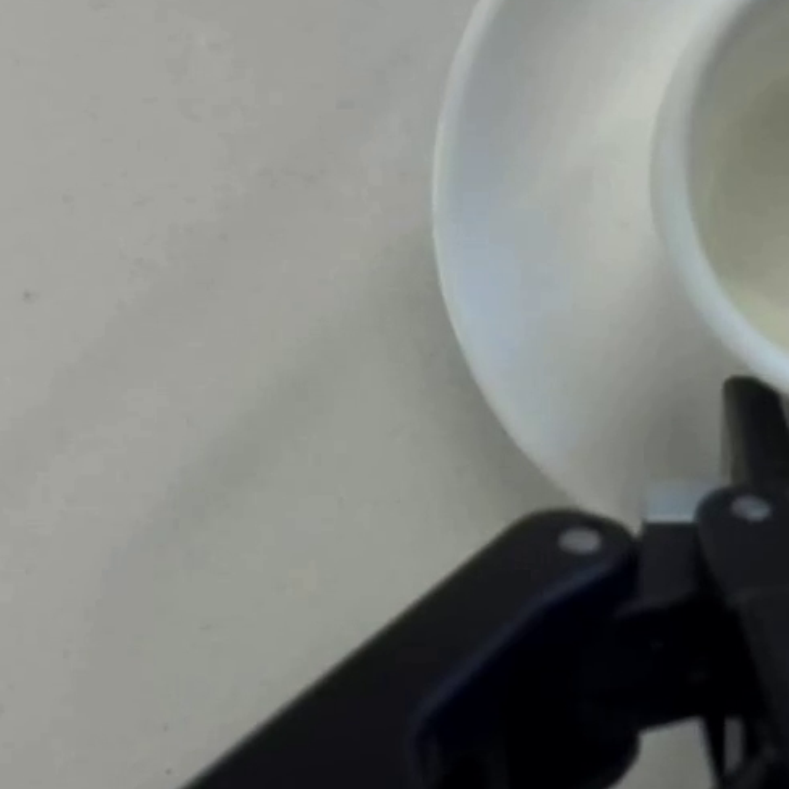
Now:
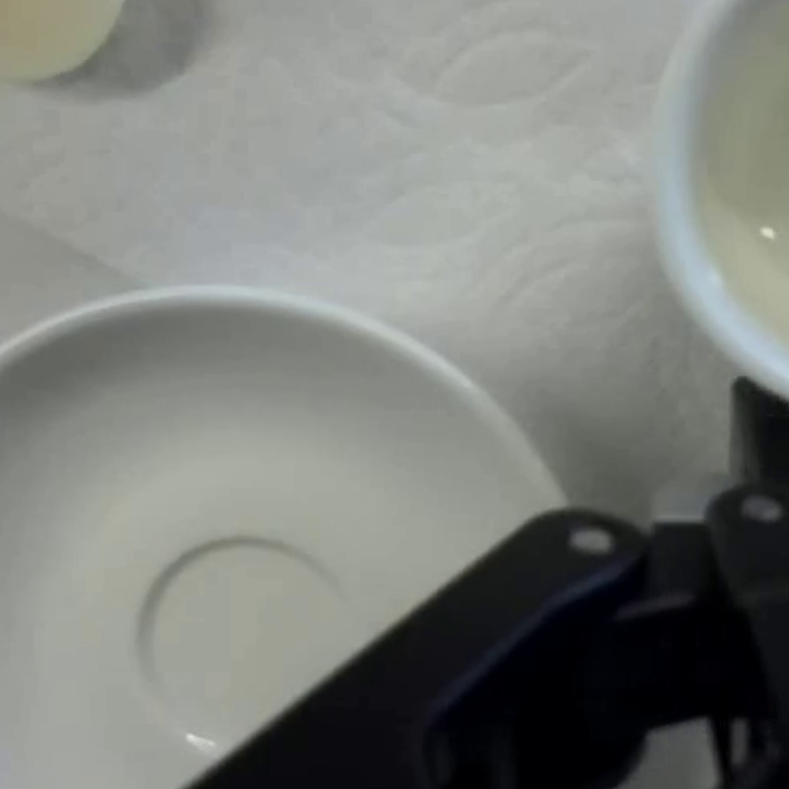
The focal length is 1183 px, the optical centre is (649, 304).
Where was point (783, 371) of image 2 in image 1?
moved
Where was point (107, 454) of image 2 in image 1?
[620, 43]
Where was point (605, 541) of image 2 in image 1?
on the gripper
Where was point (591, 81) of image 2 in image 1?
out of view
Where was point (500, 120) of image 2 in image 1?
out of view
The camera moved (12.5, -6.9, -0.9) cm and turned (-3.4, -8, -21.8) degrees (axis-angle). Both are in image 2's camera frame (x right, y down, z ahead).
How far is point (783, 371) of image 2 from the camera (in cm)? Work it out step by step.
Same point in image 1: it moved, so can't triangulate
Depth ~ 14.5 cm
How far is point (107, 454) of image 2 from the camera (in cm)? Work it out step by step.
Same point in image 1: (620, 43)
Lens distortion: small
With the camera's turn undone = (620, 43) rotated by (3.4, 8, 21.8) degrees = (898, 6)
Parallax in x = 898 - 107 = 791 px
Pixels from centre = 898 - 649 = 249 px
Depth = (focal length * move right - pixels from centre * move ahead) / parallax = (1183 * 12.5 - 249 * (-0.9)) / 791 = (14787.5 - (-224.1)) / 791 = 15011.6 / 791 = 19.0 cm
